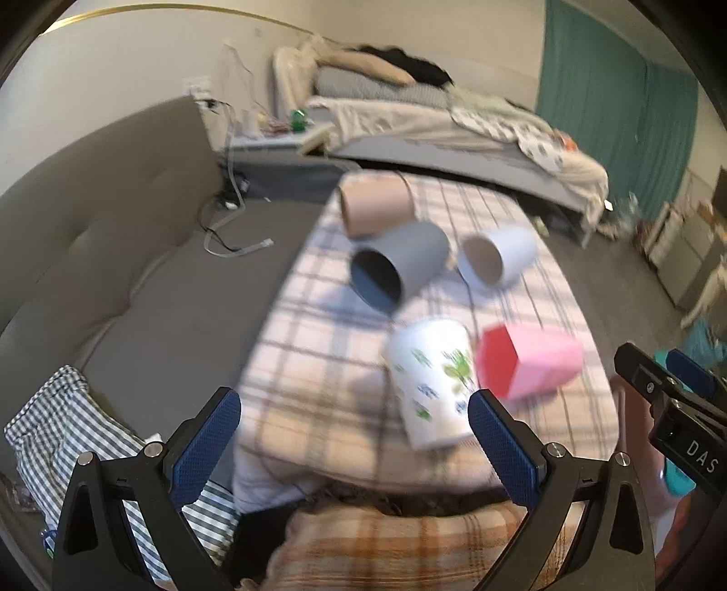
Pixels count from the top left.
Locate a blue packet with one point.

Blue packet not visible

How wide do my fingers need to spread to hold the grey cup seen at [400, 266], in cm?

6.8 cm

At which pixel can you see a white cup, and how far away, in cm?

[498, 259], 27.4 cm

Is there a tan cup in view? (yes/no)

Yes

